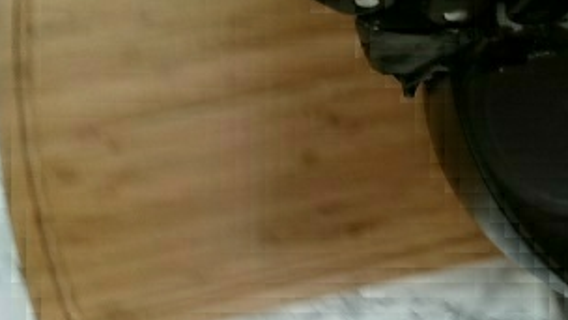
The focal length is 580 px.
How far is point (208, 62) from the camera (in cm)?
37.1
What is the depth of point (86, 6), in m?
0.383
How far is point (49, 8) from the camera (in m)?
0.384
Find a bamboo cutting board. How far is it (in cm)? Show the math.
Location: (228, 189)
Edge pixels: (4, 168), (389, 82)
Span in the image = sqrt((389 - 4)**2 + (168 - 82)**2) = 394 px
Physical span ~ 24.5 cm
Distance from the camera = focal length * physical span / span in the image = 580 * 24.5 / 394 = 36.1 cm
